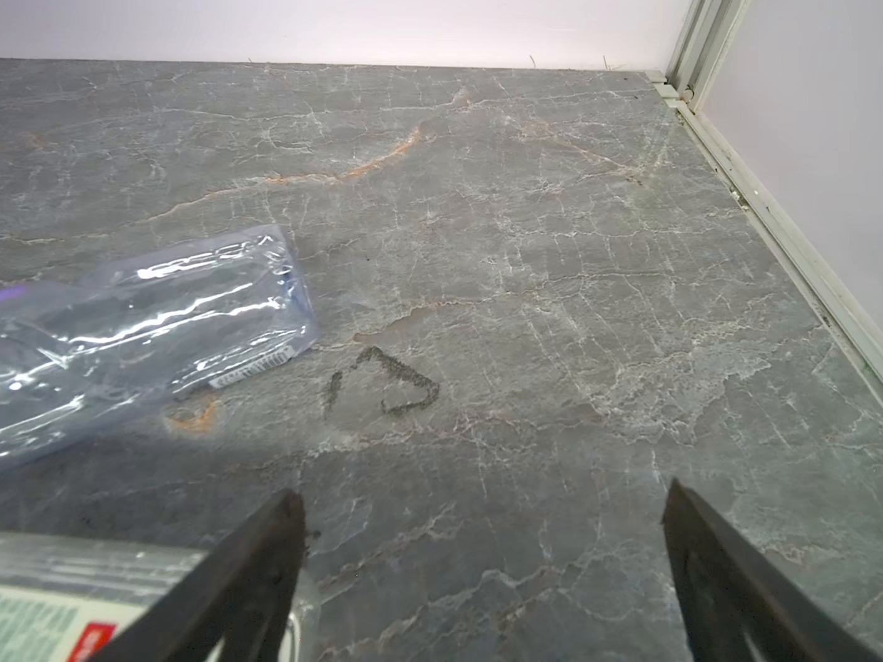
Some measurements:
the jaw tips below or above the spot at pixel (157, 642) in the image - above
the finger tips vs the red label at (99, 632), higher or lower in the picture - higher
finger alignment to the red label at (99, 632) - 7.7cm left and 1.1cm down
